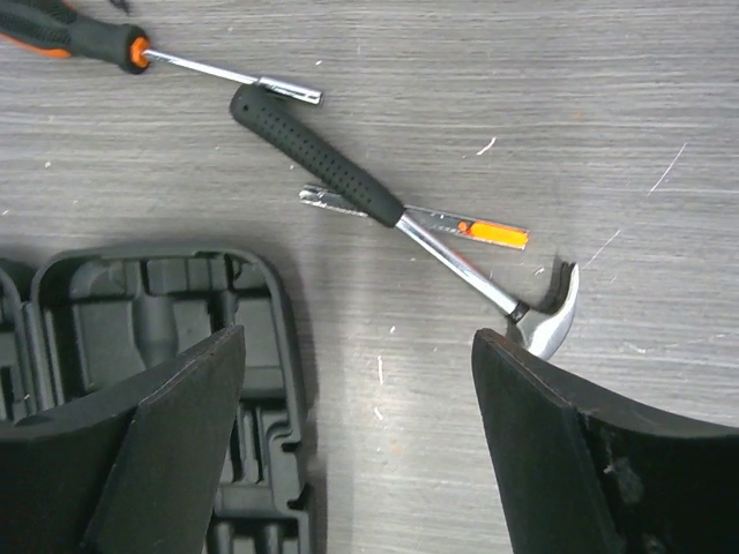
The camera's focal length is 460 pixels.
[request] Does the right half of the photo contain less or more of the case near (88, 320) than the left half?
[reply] Less
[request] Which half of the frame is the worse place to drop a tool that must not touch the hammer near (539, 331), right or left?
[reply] Right
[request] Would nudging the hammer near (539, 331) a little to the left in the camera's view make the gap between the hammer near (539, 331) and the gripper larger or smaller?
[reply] Smaller
